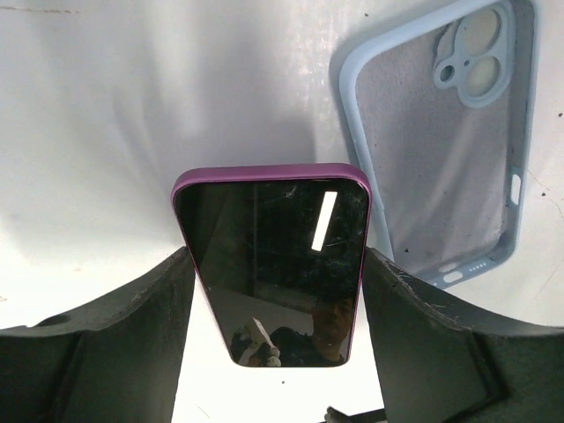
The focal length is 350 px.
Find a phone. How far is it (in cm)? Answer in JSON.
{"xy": [275, 233], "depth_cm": 12.8}
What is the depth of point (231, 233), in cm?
12.9
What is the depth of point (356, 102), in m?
0.137
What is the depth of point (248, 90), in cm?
12.7
